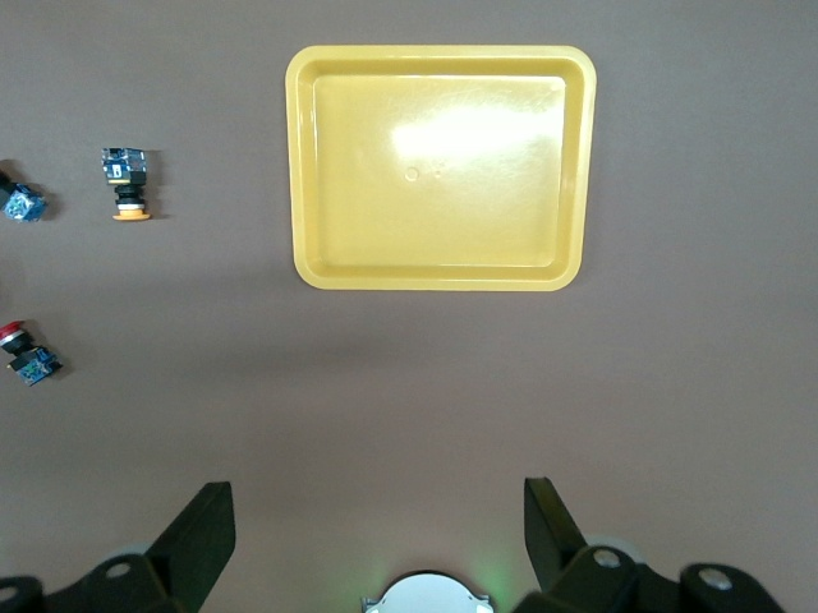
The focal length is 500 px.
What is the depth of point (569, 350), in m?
0.620
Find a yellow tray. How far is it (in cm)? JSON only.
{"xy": [439, 158], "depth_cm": 56.8}
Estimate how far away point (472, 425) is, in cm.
64.9
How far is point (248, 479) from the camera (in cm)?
67.8
